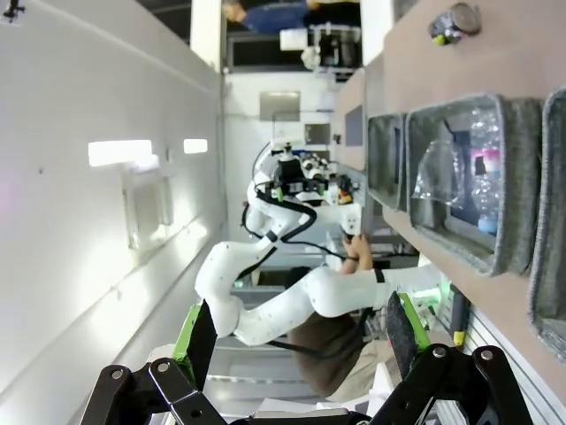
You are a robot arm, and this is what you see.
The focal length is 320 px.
camera-to-spot at (73,274) distance: 6.1 feet
camera distance the spot at (23,196) minus the spot at (202,412): 4.4 feet
sensor-to-spot at (520,375) distance: 1.5 feet
closer to camera (the spot at (90,34) vs the spot at (40,411)): the spot at (40,411)
